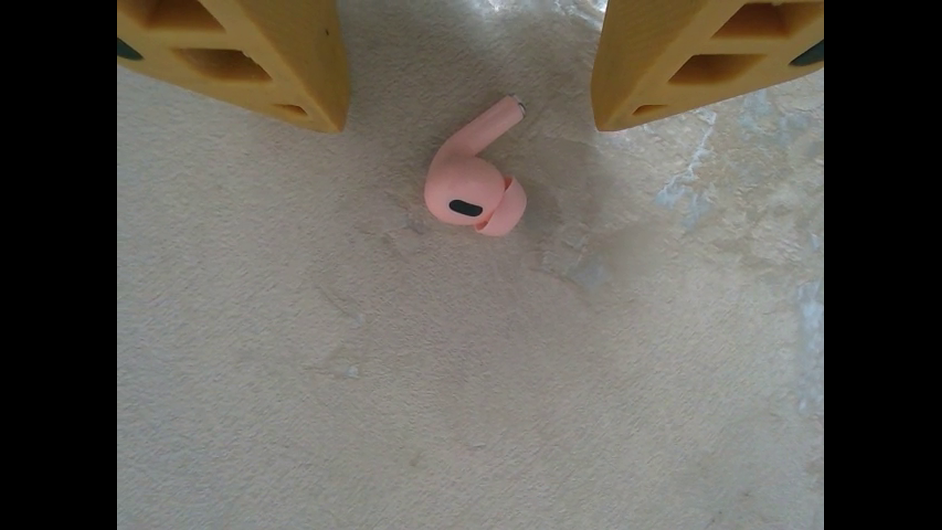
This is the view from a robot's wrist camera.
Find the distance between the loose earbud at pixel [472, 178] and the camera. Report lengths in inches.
It's roughly 3.5in from the lens.

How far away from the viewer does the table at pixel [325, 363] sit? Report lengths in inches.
3.8in, roughly.

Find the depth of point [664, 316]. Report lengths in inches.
Estimated at 4.3in.

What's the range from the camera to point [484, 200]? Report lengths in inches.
The depth is 3.5in.

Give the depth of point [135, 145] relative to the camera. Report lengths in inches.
I'd say 3.5in.

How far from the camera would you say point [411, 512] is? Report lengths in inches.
Point [411, 512] sits about 3.9in away.

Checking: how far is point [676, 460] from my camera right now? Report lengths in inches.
Somewhere near 4.4in.

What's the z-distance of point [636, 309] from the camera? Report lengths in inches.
It's roughly 4.2in from the lens.

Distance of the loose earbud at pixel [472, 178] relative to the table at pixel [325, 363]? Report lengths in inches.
Somewhere around 2.0in.

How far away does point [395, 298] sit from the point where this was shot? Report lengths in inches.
About 3.9in.

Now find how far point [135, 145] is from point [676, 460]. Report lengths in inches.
Best guess: 5.7in.

